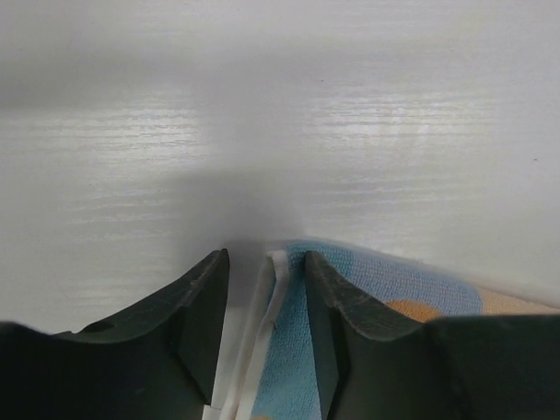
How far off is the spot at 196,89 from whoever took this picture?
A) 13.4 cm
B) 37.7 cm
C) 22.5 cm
A
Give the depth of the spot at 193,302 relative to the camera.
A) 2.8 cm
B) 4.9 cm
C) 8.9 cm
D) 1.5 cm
C
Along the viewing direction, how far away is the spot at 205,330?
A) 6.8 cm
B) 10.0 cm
B
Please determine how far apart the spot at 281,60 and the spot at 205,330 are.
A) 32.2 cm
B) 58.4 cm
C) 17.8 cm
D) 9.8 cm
D
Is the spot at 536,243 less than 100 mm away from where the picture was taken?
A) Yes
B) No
B
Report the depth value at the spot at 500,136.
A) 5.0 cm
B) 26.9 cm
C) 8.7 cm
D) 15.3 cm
D
